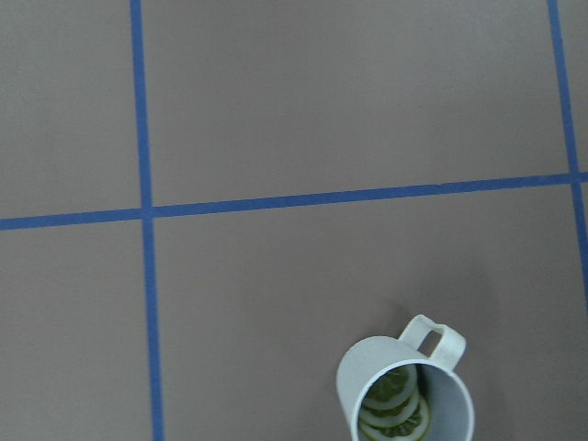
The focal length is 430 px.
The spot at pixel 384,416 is four centimetres above the work surface.
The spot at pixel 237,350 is zero centimetres above the work surface.
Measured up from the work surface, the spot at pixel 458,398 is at eight centimetres.
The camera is thirty-eight centimetres above the work surface.
